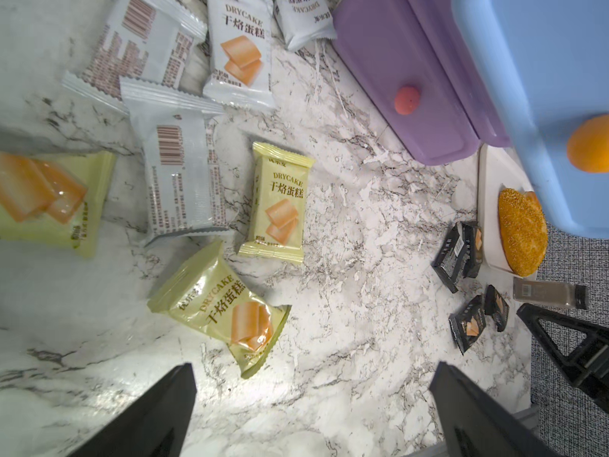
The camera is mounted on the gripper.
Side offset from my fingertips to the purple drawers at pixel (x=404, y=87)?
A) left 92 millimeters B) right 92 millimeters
B) right 92 millimeters
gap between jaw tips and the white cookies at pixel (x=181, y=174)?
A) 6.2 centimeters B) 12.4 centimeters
B) 12.4 centimeters
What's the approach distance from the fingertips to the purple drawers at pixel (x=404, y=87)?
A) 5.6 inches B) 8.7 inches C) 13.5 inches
B) 8.7 inches
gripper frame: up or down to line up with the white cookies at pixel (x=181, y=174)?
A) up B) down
A) up
